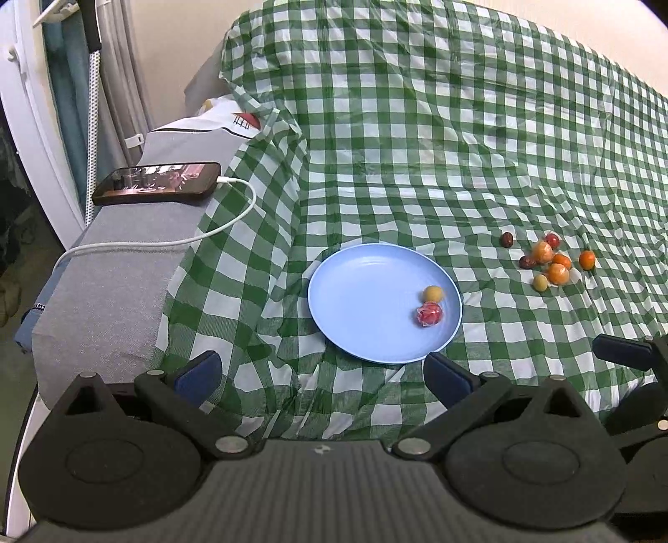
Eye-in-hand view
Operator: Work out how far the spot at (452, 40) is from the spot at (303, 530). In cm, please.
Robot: Around 80.0 centimeters.
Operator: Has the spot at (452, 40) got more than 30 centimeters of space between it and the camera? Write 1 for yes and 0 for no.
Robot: 1
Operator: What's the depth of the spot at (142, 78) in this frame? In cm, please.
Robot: It's 71.8 centimeters away.
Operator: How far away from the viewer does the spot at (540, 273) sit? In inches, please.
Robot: 17.5 inches or so.
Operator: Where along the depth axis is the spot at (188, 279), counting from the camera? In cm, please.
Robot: That's 27.1 centimeters.
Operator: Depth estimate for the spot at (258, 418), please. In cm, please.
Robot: 24.7 centimeters, roughly.
